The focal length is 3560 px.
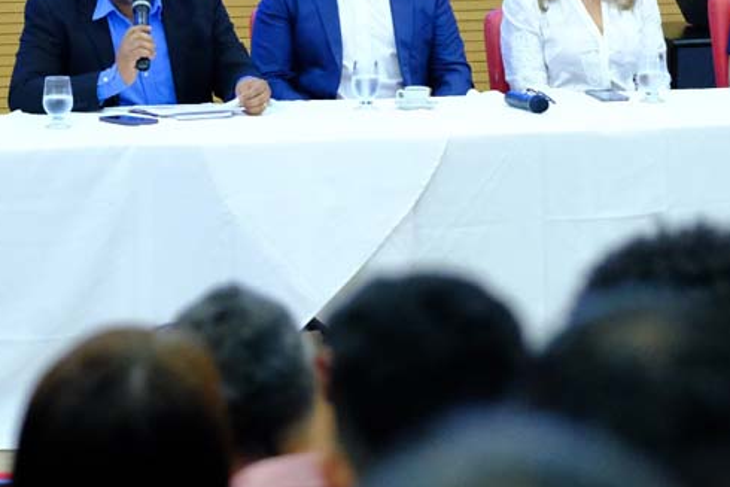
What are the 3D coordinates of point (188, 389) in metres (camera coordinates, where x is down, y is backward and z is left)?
(0.12, -2.87, 0.14)

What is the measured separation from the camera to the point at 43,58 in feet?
31.0

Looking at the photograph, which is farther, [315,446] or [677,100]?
[677,100]

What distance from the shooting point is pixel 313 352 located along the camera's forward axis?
14.0ft

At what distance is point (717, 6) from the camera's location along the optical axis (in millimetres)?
10490

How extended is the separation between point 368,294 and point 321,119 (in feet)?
17.3

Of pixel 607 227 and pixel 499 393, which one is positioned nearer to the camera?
pixel 499 393

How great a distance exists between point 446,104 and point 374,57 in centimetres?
92

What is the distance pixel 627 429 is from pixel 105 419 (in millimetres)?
931

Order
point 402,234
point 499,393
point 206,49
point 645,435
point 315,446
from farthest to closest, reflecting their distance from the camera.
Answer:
point 206,49
point 402,234
point 315,446
point 499,393
point 645,435

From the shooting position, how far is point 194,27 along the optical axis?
31.8 ft

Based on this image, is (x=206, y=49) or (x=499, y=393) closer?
(x=499, y=393)

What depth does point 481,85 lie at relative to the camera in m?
13.4

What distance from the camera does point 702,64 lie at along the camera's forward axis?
12.0 metres

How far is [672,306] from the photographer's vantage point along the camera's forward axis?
2171mm

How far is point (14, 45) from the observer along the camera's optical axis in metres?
12.7

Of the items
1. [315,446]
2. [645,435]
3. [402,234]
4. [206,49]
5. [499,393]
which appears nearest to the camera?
[645,435]

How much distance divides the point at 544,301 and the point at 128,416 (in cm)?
552

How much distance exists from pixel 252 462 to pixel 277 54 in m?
5.61

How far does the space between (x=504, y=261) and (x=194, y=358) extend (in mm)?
5260

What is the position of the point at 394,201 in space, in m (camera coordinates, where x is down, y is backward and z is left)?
(-0.09, -8.08, -0.07)

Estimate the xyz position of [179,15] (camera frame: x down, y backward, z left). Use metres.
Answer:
(-0.62, -9.64, 0.50)

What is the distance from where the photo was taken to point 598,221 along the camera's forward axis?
27.1ft
